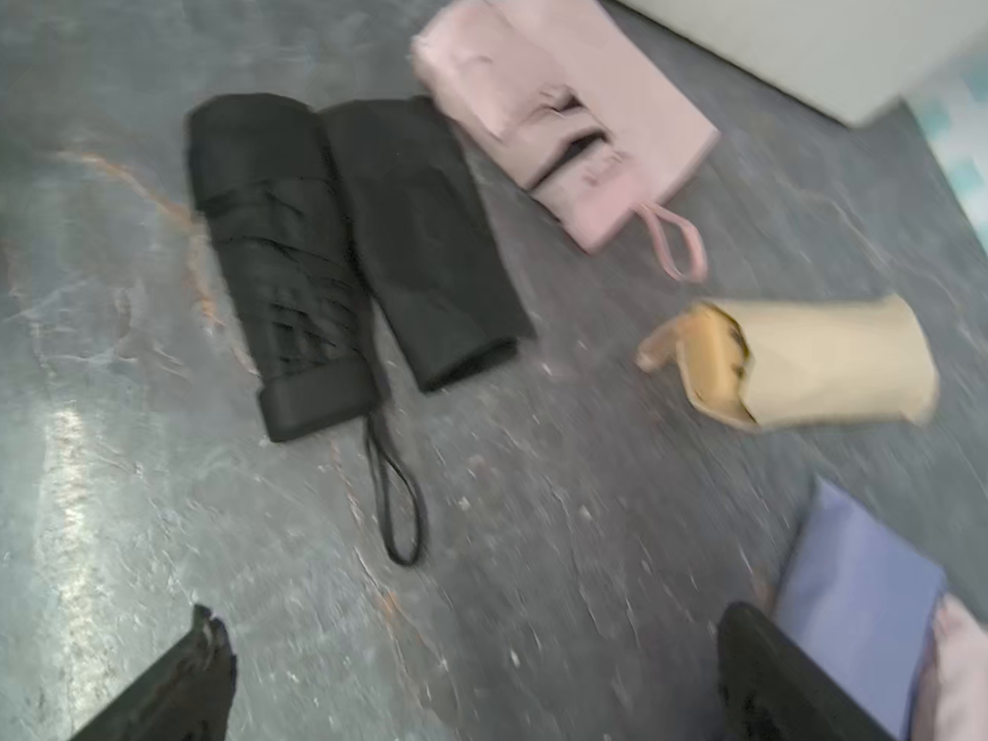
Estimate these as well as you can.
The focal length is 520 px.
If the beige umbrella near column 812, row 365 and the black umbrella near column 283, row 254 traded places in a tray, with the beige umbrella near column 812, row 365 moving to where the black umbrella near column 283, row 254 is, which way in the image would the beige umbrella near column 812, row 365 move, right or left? left
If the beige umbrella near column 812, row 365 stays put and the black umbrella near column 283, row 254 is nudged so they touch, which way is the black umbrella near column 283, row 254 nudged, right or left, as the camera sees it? right
